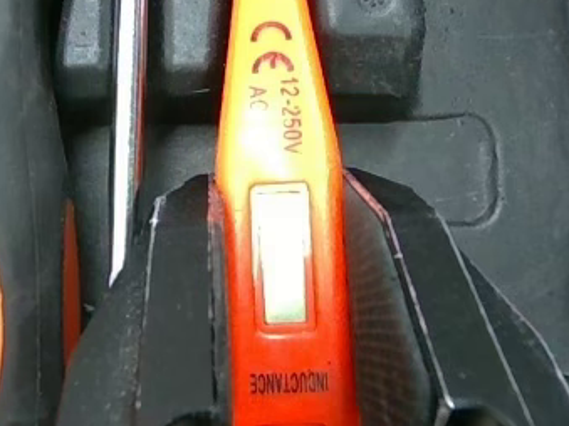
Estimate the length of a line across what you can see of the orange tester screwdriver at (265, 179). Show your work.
Real size: about 1.8 cm
Edges: (211, 183), (342, 174)
Apparent size = sqrt((342 - 211)^2 + (183 - 174)^2) = 131 px
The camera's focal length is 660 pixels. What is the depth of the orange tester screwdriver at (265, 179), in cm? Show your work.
Distance = focal length * real size / apparent size = 660 * 1.8 / 131 = 9.1 cm
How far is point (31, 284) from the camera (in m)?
0.085
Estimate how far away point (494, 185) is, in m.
0.113
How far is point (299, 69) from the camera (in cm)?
9.6
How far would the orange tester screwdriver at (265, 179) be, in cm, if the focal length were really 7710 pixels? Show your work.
Distance = focal length * real size / apparent size = 7710 * 1.8 / 131 = 105.9 cm
